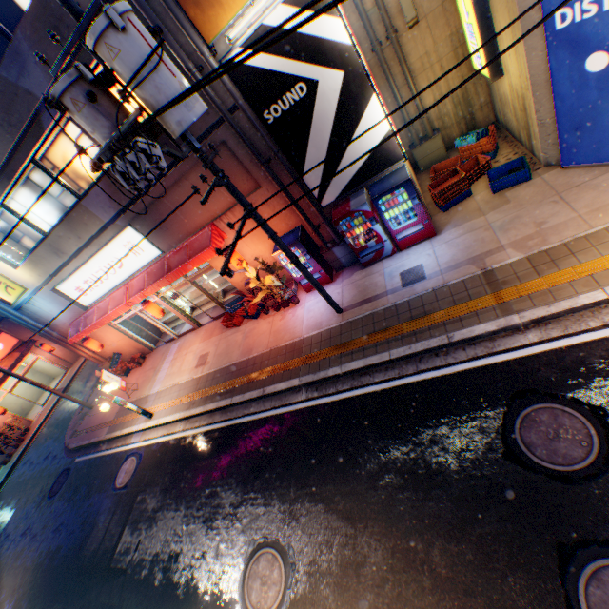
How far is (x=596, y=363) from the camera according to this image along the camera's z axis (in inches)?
203

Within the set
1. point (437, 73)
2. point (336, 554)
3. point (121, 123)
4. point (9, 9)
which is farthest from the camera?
point (437, 73)

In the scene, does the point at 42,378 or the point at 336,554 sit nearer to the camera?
the point at 336,554

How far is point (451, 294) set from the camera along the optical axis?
745 cm

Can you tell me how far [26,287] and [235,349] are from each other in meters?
10.3

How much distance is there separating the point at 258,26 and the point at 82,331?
1397 centimetres

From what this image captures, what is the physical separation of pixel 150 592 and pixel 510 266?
11763 mm

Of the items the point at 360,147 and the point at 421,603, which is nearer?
the point at 421,603

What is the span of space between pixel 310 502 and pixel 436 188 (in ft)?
30.6

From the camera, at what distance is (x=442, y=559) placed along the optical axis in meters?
4.78

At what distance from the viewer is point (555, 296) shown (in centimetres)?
599

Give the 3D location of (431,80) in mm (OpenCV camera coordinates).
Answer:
(4130, -7285, 9898)

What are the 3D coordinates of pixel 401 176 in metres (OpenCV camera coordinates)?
(2.59, -3.43, 8.16)

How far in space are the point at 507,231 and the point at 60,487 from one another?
66.1ft

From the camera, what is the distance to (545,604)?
3941 mm

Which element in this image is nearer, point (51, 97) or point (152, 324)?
point (51, 97)

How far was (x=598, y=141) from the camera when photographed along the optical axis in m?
6.76

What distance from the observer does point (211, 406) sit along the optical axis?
10.5 meters

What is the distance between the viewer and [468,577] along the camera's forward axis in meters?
4.50

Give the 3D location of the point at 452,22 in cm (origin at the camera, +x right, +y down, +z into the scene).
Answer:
(431, -822, 888)

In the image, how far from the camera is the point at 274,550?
6.43 metres

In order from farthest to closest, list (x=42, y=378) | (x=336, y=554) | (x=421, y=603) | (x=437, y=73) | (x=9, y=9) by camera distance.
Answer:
(x=42, y=378) → (x=437, y=73) → (x=9, y=9) → (x=336, y=554) → (x=421, y=603)

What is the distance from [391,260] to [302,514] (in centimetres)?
718
